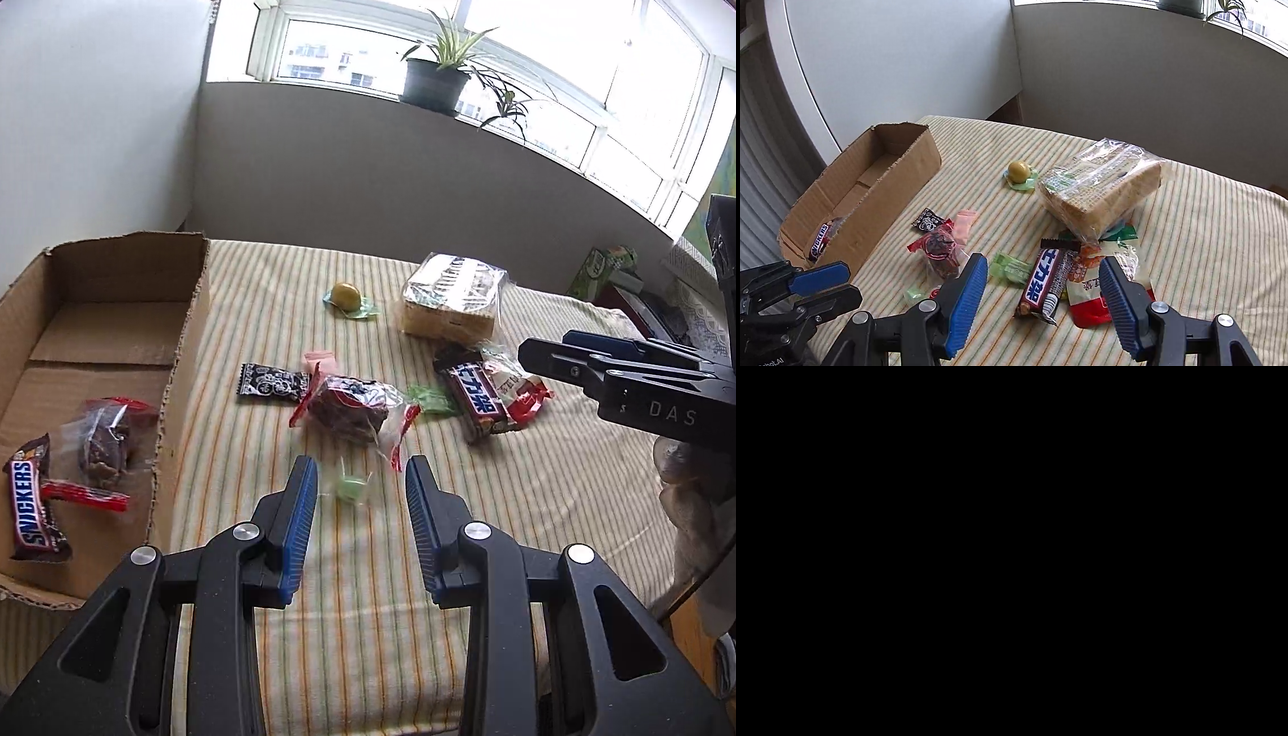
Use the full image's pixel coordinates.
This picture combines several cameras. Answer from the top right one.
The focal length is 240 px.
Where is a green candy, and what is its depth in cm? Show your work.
Pixel: (1009, 269)
Edges: (1004, 282), (1014, 257)
Span in pixels = √((1014 − 1004)² + (282 − 257)²) = 27 px
Real span ≈ 2.4 cm
Depth = focal length × real span ÷ span in pixels = 240 × 2.4 ÷ 27 = 21.3 cm
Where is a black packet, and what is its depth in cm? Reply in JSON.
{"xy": [928, 221], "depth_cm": 24.7}
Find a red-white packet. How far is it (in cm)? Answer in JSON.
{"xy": [1087, 295], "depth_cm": 17.7}
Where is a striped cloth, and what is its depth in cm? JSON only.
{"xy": [1214, 245], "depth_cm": 19.8}
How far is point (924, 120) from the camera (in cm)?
43.6
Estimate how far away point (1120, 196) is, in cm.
19.5
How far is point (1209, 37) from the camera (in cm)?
39.2
